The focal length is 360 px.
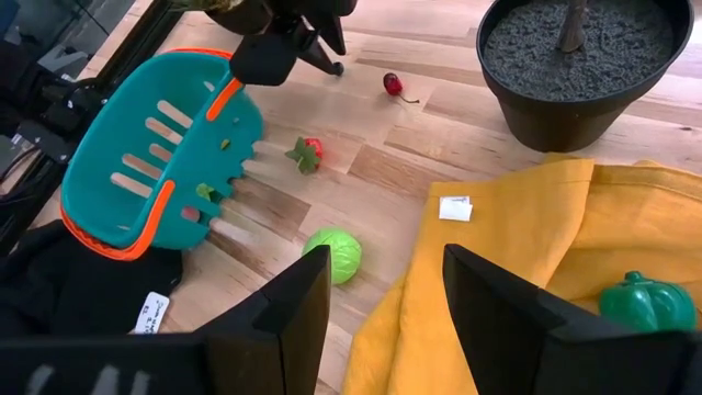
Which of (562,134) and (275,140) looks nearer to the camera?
(562,134)

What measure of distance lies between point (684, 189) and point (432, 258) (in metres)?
0.166

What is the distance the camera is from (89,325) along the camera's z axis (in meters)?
0.398

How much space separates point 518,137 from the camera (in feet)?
1.032

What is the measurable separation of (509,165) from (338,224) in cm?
16.7

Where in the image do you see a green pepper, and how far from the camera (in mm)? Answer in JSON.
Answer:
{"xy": [644, 304], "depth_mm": 210}

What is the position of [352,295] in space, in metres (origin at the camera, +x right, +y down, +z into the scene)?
(-0.005, 0.087, 0.319)

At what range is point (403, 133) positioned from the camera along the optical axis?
367 mm

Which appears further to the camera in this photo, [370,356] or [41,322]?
[41,322]

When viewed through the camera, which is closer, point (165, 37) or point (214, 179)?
point (214, 179)

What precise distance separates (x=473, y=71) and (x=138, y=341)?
38.7 cm

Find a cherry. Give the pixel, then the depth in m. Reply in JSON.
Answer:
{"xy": [392, 83], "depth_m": 0.378}

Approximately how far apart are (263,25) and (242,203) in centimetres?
28.1

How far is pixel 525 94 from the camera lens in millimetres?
226

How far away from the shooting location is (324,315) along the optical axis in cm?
9.3

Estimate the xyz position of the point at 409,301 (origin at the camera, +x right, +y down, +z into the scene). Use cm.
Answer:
(4.0, 8.0, 27.7)

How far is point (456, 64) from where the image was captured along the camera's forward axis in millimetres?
378

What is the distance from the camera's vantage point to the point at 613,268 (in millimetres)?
239

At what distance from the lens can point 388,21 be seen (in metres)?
0.441
